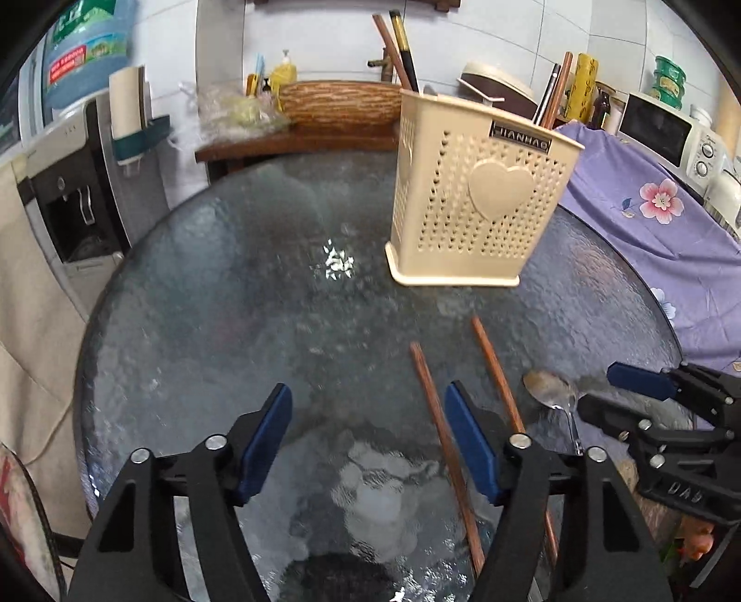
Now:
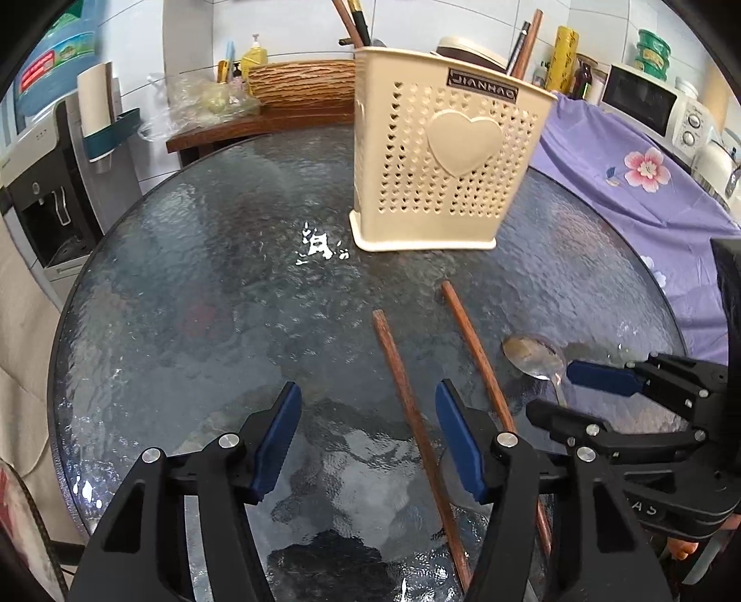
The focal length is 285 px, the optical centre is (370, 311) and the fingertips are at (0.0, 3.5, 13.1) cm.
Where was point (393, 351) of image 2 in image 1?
[429, 381]
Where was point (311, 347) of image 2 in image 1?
[348, 372]
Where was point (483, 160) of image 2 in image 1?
[515, 206]
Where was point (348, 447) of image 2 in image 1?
[382, 467]
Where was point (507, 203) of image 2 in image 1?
[533, 245]
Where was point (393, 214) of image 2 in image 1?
[430, 252]
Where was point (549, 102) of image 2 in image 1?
[577, 151]
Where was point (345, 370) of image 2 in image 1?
[383, 396]
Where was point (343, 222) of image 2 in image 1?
[375, 251]
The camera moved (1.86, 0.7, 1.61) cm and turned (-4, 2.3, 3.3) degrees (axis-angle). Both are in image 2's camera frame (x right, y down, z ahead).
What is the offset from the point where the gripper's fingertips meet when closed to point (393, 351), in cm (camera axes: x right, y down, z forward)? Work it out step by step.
In image 1: (429, 381)
Lens distortion: too large to triangulate
Depth ~ 16.6 cm
Right of the camera = (x - centre x) * depth / focal length = (393 - 370) * 16.6 / 285 = 1.3 cm
Down from the camera = (y - centre y) * depth / focal length = (351 - 311) * 16.6 / 285 = 2.3 cm
From the fingertips = (right, down, depth) - fingertips = (1.3, 2.3, 16.6) - (0.0, 3.5, 13.1) = (1.3, -1.2, 3.5) cm
Is that point where the fingertips would close? no
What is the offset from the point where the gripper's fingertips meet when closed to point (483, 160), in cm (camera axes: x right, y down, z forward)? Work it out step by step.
In image 1: (515, 206)
Lens distortion: too large to triangulate
Depth ~ 17.1 cm
Right of the camera ~ 8.1 cm
Down from the camera ~ -10.8 cm
From the fingertips = (right, down, depth) - fingertips = (8.1, -10.8, 17.1) - (0.0, 3.5, 13.1) = (8.1, -14.3, 4.0) cm
Is that point where the fingertips would close? no
